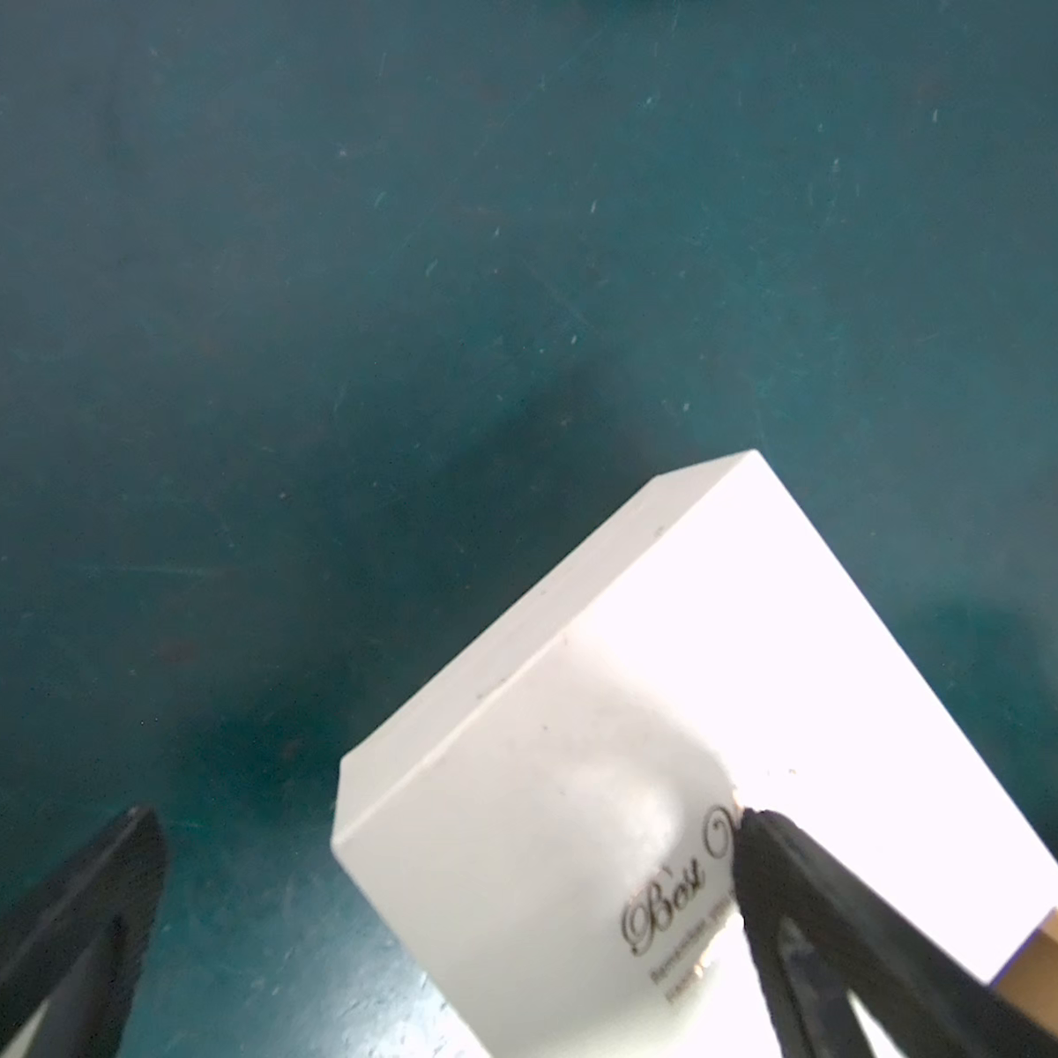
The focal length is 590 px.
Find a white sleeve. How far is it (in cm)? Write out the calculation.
Location: (667, 733)
Opposite edges: (451, 1002), (912, 664)
Size in the image = √((912 − 451)² + (1002 − 664)²) = 572 px
True size ≈ 8.8 cm
Depth = focal length × true size ÷ size in the image = 590 × 8.8 ÷ 572 = 9.1 cm
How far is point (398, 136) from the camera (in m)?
0.13
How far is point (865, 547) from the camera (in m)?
0.14
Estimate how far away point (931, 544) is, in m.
0.14
